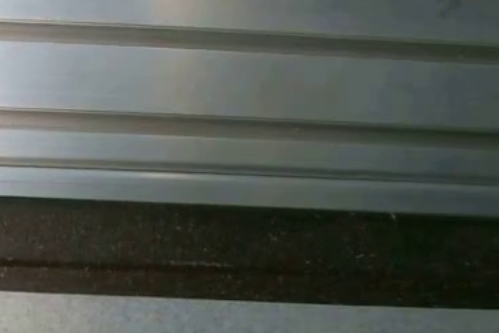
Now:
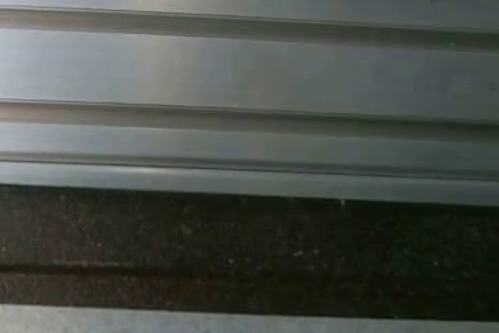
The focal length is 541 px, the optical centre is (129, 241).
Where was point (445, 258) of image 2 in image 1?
[473, 260]
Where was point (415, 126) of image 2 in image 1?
[425, 133]
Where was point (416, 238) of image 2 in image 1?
[450, 243]
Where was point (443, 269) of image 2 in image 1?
[472, 268]
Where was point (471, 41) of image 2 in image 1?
[478, 54]
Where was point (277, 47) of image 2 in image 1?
[295, 59]
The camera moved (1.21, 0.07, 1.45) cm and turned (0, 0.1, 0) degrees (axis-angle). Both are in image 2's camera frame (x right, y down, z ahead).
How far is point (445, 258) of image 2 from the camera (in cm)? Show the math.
Same point in image 1: (473, 260)
Lens distortion: small
Corrected for the turn = (473, 260) rotated by (0, -0.1, 0) degrees = (472, 260)
Disparity in x = 472 − 445 = 27 px
Pixels from centre = 472 − 129 = 343 px
Depth = (focal length × move right − pixels from centre × move ahead) ÷ disparity = (541 × 1.21 − 343 × 1.45) ÷ 27 = (654.61 − 497.35) ÷ 27 = 157.26 ÷ 27 = 5.8 cm
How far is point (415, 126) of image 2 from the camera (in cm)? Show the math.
Same point in image 1: (425, 133)
Lens distortion: small
Corrected for the turn = (425, 133) rotated by (0, -0.1, 0) degrees = (424, 133)
Disparity in x = 424 − 415 = 9 px, too small to triangulate
Depth by eye ≈ 23.3 cm
